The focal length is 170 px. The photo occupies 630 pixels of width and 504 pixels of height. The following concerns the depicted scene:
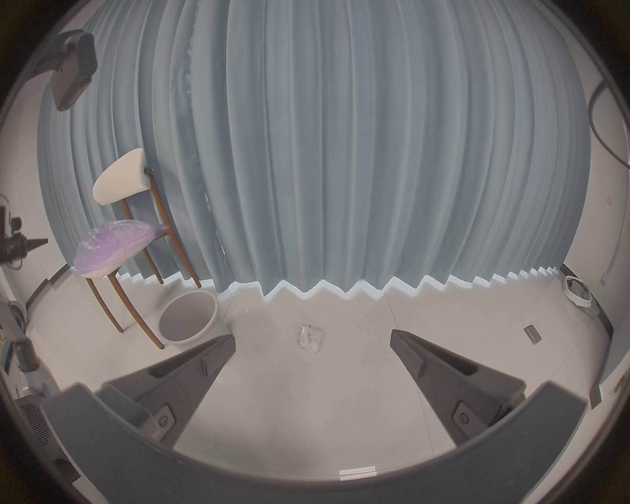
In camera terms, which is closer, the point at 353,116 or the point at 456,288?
the point at 353,116

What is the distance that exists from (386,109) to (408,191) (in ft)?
0.954

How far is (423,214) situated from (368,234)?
240 mm

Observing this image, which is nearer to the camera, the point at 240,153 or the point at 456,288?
the point at 240,153

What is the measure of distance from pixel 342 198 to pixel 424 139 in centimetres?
37.5

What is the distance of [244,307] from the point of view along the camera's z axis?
0.765 meters

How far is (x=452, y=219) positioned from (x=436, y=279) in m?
0.335

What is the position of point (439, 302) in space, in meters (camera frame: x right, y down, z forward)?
(0.605, 0.240, 0.685)

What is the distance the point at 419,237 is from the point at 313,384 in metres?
0.695

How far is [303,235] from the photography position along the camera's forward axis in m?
0.657

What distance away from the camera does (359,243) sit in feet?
2.270

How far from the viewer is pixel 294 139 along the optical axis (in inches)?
18.50

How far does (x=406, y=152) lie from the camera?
461 mm

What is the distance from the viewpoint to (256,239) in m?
0.660

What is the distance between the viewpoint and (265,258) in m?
0.729

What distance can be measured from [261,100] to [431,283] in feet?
3.689

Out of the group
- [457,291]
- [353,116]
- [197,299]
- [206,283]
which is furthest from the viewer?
[206,283]

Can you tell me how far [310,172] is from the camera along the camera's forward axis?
56.3 cm

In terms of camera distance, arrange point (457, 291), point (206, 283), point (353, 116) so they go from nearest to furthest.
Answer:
point (353, 116)
point (457, 291)
point (206, 283)

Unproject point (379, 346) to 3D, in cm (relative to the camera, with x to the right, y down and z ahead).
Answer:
(24.8, 35.4, 57.3)

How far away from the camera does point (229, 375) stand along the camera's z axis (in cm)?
49.5

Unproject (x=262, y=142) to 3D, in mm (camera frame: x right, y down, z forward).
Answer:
(-190, -408, 548)

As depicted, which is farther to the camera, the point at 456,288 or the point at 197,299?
the point at 456,288
